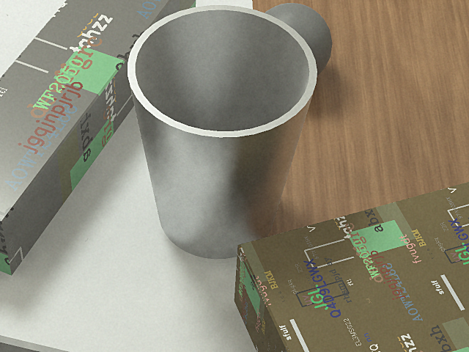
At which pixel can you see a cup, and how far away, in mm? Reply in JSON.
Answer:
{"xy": [220, 92], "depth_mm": 497}

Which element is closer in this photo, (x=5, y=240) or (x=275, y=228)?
(x=5, y=240)

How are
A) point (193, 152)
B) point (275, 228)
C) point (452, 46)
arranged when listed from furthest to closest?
point (452, 46) > point (275, 228) > point (193, 152)

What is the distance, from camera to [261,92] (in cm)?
48.9

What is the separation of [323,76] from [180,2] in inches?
3.13

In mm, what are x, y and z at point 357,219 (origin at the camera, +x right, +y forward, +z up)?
(50, 463, -18)

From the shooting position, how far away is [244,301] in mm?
465

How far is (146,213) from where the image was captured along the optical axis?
0.51 meters

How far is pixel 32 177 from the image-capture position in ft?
1.56

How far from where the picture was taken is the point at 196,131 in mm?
424

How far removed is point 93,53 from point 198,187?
0.11 meters

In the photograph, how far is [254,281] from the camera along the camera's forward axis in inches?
17.41

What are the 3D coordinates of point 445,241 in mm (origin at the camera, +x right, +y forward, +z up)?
(84, 457, -26)

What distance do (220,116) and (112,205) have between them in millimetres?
63

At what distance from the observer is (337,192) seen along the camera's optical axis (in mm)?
524

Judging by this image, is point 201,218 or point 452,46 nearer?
point 201,218

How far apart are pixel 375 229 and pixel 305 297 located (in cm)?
4.5

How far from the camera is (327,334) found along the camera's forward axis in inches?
16.80
